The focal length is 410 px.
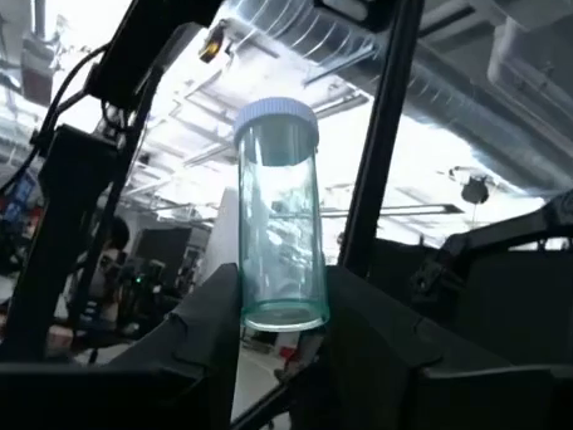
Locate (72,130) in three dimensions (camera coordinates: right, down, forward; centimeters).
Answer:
(-21.7, -8.6, 39.3)

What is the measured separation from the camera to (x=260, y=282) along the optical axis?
0.098m

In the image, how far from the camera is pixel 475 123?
323.7 cm

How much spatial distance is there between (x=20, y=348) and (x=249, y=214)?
369mm

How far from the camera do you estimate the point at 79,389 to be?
0.107ft

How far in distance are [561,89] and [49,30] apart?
4137 mm

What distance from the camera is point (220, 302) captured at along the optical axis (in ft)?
0.262

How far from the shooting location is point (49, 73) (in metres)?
4.133

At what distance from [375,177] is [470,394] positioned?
533 mm

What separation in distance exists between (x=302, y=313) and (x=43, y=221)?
1.254 feet

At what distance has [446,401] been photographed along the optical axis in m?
0.054

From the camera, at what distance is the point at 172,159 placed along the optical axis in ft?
16.890

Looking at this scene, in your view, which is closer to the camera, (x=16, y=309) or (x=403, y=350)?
(x=403, y=350)

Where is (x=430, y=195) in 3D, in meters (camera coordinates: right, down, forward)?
(1.594, -0.219, 4.703)

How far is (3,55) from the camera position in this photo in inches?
165.59

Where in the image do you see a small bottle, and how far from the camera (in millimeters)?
(282, 218), 104 millimeters

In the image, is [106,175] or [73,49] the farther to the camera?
[73,49]

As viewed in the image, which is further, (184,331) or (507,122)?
(507,122)
